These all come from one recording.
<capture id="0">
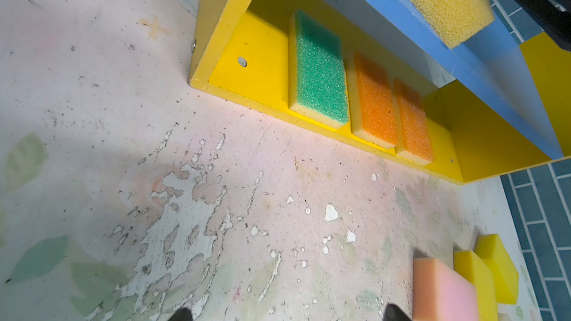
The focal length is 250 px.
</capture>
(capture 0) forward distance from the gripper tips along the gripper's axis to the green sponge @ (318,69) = 0.23 meters.
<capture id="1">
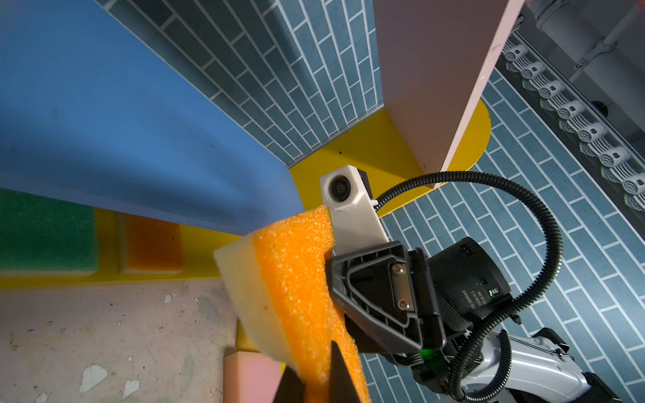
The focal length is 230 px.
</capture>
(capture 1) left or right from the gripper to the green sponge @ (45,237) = Left.
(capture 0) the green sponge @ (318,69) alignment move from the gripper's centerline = Right by 0.04 meters and up by 0.06 meters.
